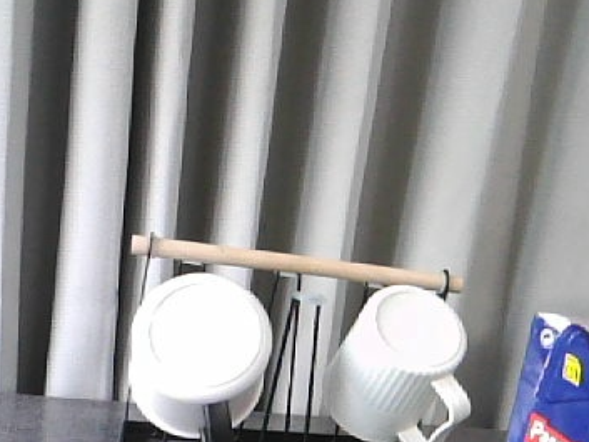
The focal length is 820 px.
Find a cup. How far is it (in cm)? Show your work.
Pixel: (399, 356)
Edge pixels: (345, 336), (470, 411)
Span in the image = sqrt((470 - 345)^2 + (411 - 336)^2) = 146 px
Physical span: about 9.9 cm
Distance = focal length * physical span / span in the image = 820 * 9.9 / 146 = 55.6 cm
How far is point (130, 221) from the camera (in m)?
0.694
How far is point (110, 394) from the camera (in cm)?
72.4
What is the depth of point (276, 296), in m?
0.736
